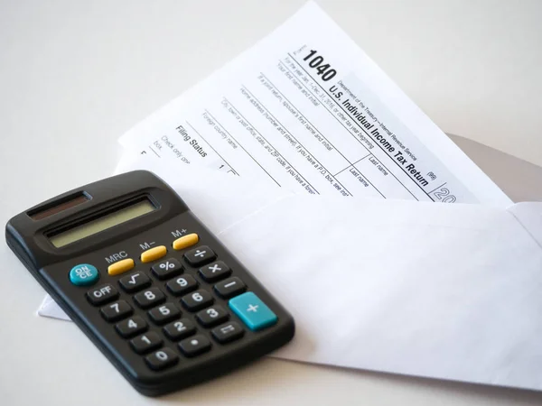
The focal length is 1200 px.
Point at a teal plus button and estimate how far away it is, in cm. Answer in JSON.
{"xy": [252, 311], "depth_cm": 51.2}
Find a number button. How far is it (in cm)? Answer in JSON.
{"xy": [180, 329], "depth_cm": 50.1}
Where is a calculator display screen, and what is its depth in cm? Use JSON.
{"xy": [102, 223], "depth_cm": 55.7}
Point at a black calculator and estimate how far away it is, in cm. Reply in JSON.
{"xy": [149, 281], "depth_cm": 52.4}
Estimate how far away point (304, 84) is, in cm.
62.3
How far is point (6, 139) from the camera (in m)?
0.658
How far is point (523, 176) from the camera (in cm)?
62.2
